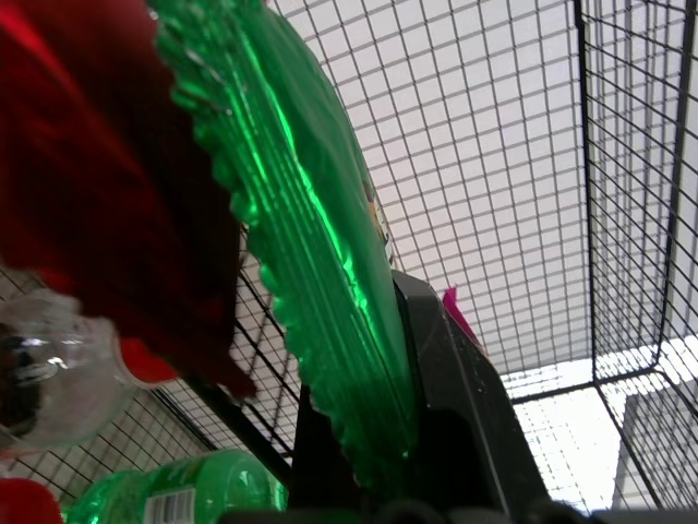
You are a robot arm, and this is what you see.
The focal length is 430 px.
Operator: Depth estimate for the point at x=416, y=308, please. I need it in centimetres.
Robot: 7.4 cm
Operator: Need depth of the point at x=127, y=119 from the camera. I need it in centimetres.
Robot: 7.1 cm
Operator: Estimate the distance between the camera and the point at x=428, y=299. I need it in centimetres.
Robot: 7.7 cm
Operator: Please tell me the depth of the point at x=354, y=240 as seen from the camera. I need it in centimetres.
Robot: 6.0 cm
